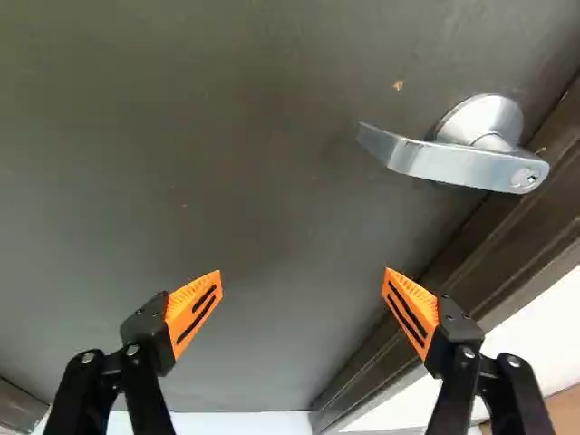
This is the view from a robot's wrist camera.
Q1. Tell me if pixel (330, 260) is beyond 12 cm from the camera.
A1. yes

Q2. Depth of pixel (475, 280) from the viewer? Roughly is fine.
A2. about 25 cm

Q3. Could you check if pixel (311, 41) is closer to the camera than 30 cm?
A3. yes

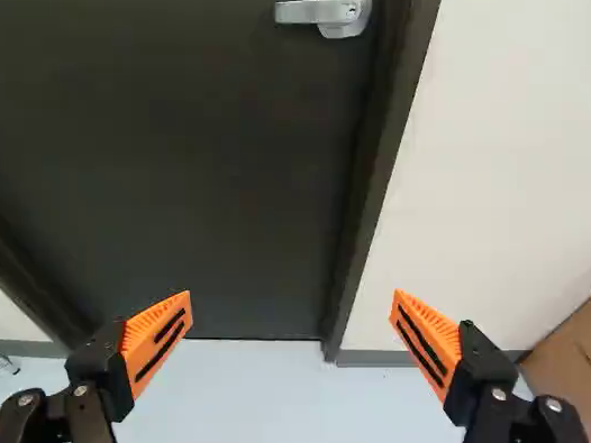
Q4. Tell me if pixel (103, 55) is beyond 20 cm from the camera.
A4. yes

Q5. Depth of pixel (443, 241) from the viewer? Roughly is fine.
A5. about 62 cm

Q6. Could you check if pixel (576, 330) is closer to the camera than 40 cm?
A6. no

